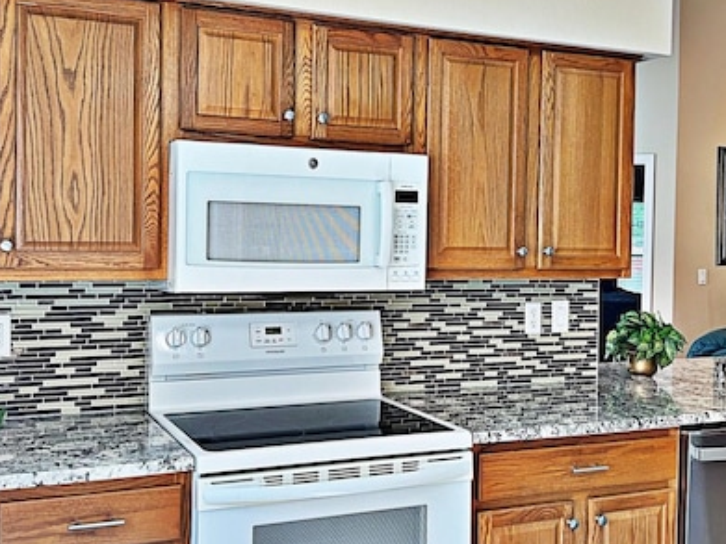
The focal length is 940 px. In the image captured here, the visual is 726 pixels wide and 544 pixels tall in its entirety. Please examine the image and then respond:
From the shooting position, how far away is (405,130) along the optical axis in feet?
8.86

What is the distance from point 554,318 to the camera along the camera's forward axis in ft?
10.7

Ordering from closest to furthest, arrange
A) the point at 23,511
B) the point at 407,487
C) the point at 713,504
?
the point at 23,511
the point at 407,487
the point at 713,504

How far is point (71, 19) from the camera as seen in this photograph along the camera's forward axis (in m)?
2.27

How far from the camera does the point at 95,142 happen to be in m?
2.32

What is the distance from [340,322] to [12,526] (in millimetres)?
1145

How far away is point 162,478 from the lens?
7.08ft

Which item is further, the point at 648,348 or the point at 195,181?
the point at 648,348

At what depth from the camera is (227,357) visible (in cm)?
267

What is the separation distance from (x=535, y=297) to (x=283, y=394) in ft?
3.27

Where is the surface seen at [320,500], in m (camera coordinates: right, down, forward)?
(-0.10, 0.55, 2.27)

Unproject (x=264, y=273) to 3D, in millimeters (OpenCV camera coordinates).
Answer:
(-261, 5, 2482)

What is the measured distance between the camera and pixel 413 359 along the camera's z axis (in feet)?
9.97

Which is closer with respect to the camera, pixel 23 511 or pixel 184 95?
pixel 23 511

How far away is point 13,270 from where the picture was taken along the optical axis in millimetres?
2248

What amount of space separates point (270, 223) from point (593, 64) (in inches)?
47.8

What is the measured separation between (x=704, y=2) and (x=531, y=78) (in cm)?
450

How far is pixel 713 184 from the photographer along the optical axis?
6.93m

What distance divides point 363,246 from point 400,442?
1.86 feet

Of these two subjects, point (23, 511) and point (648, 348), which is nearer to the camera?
point (23, 511)

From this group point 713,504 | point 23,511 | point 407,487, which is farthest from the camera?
point 713,504

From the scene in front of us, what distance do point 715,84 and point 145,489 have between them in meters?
5.92

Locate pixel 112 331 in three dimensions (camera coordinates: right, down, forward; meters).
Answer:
(-0.70, 0.17, 2.61)
